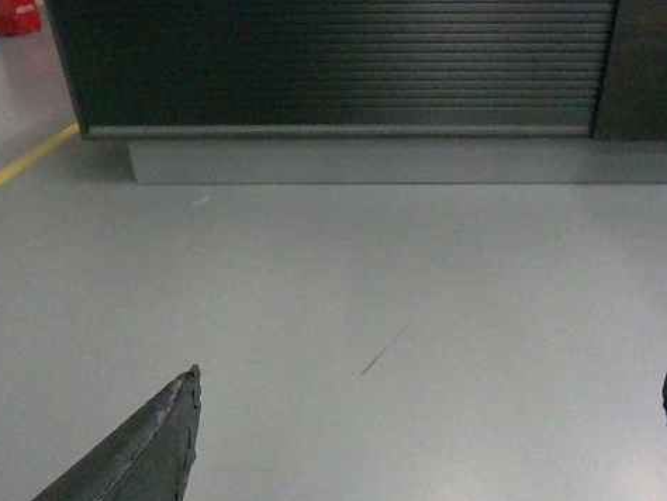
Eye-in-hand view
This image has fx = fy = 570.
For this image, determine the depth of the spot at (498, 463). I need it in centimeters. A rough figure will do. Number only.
79
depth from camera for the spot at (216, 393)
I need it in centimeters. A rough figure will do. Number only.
94
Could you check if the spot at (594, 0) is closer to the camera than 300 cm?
Yes.
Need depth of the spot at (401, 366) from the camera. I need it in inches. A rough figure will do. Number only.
38
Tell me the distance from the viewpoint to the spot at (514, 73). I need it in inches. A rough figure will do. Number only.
54
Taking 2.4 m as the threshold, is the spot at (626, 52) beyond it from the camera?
No.
